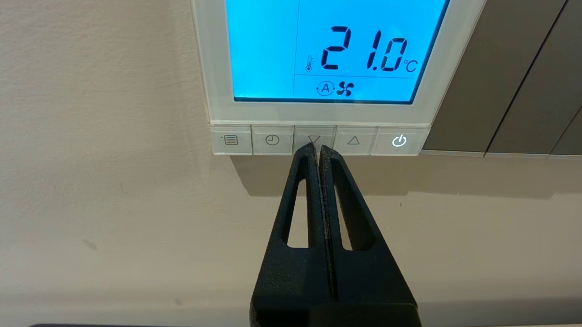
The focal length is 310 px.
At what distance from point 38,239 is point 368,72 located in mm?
212

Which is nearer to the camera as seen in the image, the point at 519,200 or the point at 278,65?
the point at 278,65

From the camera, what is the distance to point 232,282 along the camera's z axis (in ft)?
0.766

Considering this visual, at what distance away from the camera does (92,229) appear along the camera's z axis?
0.183m

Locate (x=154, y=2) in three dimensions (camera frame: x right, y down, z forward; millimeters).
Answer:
(-46, -54, 104)

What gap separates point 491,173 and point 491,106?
6.5 cm

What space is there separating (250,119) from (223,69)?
0.069ft

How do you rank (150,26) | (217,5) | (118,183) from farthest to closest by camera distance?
(118,183), (150,26), (217,5)

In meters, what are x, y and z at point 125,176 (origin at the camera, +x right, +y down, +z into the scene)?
(-0.083, 0.007, 0.156)

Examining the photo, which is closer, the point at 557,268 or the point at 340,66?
the point at 340,66

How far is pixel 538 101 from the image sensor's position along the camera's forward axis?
0.117 m

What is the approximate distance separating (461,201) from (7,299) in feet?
1.079

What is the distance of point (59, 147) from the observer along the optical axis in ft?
0.466

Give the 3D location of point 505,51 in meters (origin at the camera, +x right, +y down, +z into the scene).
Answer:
(0.073, -0.038, 0.104)

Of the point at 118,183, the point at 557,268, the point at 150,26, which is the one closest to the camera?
the point at 150,26

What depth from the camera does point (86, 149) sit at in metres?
0.143

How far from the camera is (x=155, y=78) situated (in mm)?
122

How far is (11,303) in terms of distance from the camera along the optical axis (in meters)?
0.238

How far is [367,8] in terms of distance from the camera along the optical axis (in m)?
0.092

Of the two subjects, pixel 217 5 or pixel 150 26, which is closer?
pixel 217 5

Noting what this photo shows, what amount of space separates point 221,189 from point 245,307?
14.6 cm

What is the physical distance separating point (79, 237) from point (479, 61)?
22.5cm

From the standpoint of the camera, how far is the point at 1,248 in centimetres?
19.1
